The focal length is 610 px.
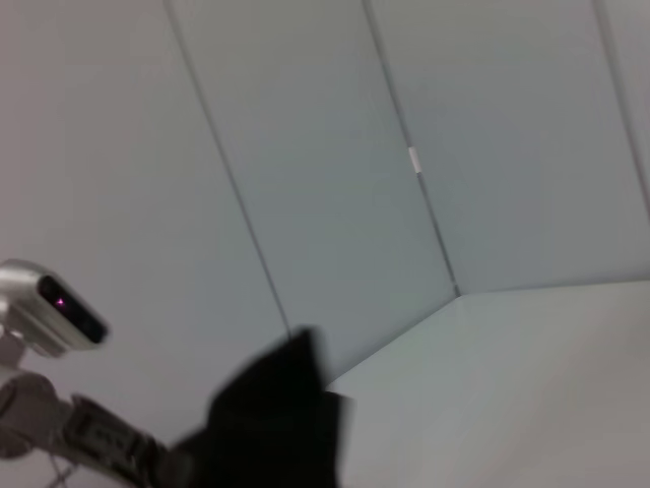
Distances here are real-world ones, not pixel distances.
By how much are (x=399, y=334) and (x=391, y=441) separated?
407 millimetres

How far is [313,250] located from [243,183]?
6.75 inches

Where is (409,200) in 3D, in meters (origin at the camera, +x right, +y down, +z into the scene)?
(0.153, -0.088, 1.193)

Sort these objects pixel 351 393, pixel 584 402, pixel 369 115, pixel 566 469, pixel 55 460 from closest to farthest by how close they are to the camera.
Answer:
pixel 566 469 → pixel 584 402 → pixel 55 460 → pixel 351 393 → pixel 369 115

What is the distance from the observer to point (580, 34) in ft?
2.974

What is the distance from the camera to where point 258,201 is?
1.009 metres

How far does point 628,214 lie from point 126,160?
0.756 meters

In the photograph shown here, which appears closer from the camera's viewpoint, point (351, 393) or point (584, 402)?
point (584, 402)

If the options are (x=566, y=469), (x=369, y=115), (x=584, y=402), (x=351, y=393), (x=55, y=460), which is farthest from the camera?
(x=369, y=115)

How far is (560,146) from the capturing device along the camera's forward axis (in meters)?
0.990

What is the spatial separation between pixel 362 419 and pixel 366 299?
29.9 cm

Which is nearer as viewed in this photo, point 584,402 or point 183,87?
point 584,402

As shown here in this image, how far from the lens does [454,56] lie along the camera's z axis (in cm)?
106.2

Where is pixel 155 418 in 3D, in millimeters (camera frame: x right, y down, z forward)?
(-256, 252, 906)

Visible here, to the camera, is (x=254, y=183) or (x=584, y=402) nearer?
(x=584, y=402)

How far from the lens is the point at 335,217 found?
3.591ft

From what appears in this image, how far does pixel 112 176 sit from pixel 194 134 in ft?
0.467

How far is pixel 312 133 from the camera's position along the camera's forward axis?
1071 millimetres

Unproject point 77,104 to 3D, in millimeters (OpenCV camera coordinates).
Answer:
(-349, -195, 856)

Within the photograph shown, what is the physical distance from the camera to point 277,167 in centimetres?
103.2

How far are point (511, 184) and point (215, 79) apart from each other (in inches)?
20.80

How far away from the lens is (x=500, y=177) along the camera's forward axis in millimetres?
1086

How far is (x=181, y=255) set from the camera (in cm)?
93.4
